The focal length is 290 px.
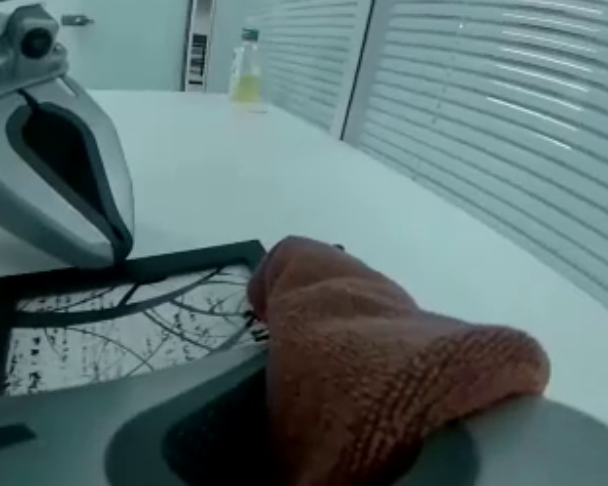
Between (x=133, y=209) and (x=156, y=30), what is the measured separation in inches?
91.66

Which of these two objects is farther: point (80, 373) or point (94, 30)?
point (94, 30)

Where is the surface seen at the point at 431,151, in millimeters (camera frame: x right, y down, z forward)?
(190, -133, 401)

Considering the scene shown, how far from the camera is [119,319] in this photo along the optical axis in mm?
132

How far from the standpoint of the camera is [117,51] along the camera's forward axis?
5.314 feet

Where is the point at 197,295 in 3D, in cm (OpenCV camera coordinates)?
(-5.8, 3.0, 15.6)

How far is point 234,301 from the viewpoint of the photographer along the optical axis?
15.8 cm

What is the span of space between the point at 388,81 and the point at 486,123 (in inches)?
7.37

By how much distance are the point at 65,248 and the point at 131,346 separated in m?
0.054

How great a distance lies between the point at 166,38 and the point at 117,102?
1.798 meters

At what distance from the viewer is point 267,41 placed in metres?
0.737

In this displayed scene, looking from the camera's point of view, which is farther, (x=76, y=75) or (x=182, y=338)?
(x=76, y=75)

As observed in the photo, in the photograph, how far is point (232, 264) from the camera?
0.180m

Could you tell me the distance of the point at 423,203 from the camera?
13.25 inches

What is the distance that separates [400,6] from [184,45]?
208.3 centimetres

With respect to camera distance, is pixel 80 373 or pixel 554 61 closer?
pixel 80 373

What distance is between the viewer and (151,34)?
164.9 cm

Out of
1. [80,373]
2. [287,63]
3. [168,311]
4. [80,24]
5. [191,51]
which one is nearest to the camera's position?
[80,373]

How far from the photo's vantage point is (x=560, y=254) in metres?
0.279

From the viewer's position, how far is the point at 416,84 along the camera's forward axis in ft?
1.289

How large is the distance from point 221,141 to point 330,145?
0.181 meters

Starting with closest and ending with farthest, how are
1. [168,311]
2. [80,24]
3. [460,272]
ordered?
[168,311] → [460,272] → [80,24]

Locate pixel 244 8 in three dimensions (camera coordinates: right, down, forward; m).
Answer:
(-0.210, -0.809, 0.823)
